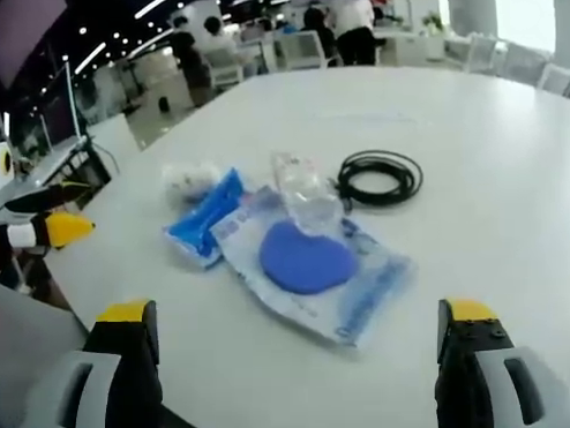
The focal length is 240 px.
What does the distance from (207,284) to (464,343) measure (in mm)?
252

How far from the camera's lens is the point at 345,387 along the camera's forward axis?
15.5 centimetres

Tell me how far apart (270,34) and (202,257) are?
3786 mm

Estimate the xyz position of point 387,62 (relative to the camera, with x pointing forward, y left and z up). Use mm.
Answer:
(2391, -1240, 1834)

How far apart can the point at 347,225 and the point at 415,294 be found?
0.358 feet

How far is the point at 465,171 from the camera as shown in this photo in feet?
0.964

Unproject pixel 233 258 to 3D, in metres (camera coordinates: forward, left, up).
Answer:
(0.267, 0.057, -0.051)

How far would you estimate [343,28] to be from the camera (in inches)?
67.61

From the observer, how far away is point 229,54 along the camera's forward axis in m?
2.384

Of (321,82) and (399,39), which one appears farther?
(399,39)

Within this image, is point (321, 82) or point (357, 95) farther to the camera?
point (321, 82)

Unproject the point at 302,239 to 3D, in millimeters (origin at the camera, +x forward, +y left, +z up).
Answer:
(265, -19, -28)

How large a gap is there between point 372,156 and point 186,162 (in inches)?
15.30

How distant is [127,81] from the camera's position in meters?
3.875

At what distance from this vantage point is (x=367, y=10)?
1602mm

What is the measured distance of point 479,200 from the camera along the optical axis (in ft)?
0.817

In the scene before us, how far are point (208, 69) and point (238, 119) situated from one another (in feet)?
8.863

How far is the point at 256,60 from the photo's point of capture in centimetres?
309.6

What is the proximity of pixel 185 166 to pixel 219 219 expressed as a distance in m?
0.104

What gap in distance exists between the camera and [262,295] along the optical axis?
0.724ft

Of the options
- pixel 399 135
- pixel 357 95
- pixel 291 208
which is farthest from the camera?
pixel 357 95

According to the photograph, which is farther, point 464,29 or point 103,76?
point 103,76

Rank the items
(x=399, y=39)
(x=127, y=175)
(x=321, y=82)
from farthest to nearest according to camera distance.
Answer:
(x=399, y=39) > (x=321, y=82) > (x=127, y=175)
